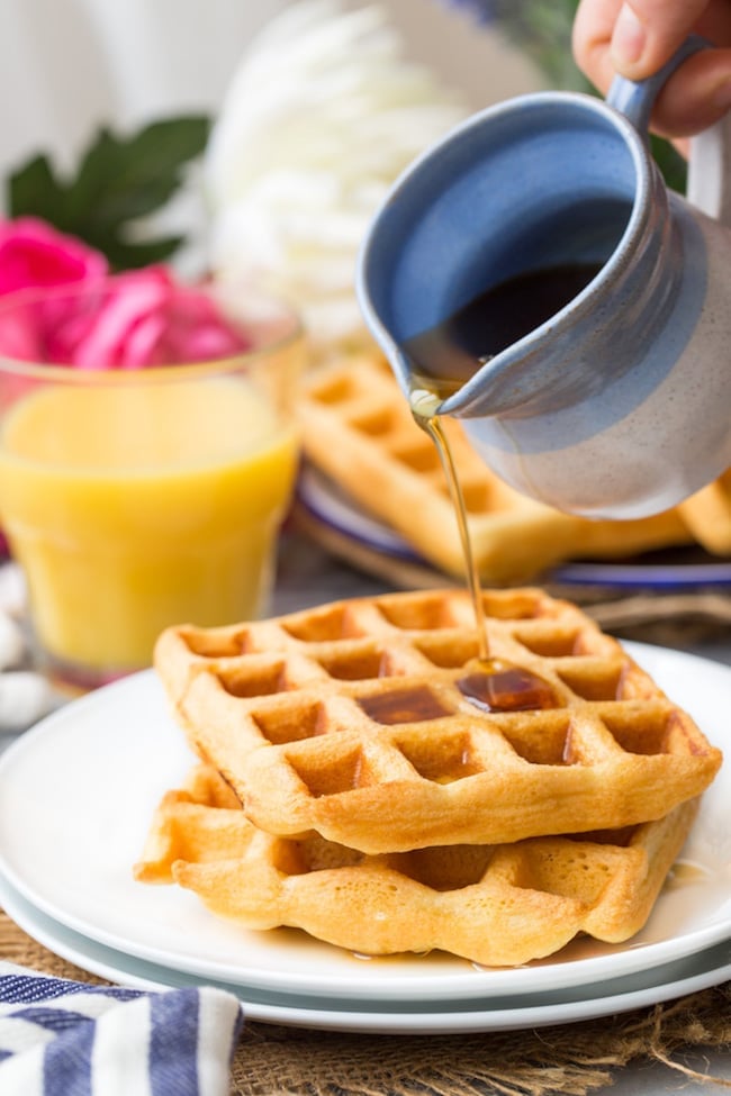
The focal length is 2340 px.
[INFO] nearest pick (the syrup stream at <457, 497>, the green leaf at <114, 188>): The syrup stream.
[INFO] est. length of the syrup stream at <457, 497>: 62 mm.
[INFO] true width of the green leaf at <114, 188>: 52 mm.
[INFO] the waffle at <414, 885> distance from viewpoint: 476 mm.
